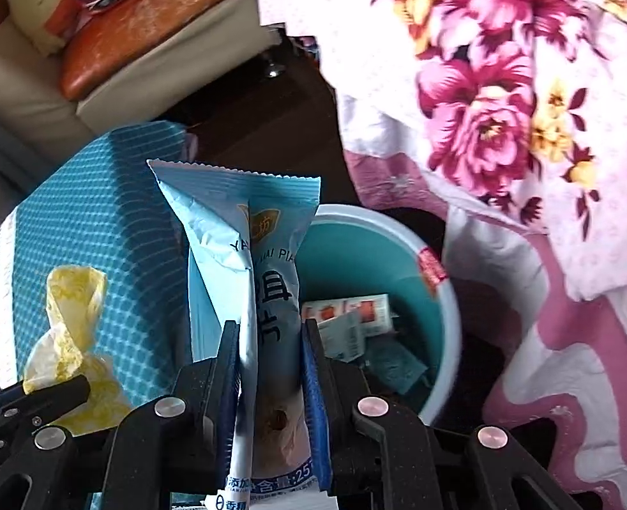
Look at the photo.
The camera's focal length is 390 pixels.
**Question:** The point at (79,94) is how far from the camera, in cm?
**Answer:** 91.9

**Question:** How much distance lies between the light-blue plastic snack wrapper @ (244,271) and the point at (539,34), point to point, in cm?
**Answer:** 25.0

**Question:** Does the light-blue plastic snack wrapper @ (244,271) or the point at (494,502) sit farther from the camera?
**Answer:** light-blue plastic snack wrapper @ (244,271)

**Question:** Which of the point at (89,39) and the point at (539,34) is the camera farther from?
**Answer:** point at (89,39)

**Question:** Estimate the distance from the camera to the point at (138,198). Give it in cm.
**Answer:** 40.4

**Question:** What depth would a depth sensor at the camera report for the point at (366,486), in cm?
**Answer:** 6.8

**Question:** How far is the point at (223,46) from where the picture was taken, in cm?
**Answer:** 100.3

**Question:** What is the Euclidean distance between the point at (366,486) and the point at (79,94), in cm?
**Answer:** 120.4

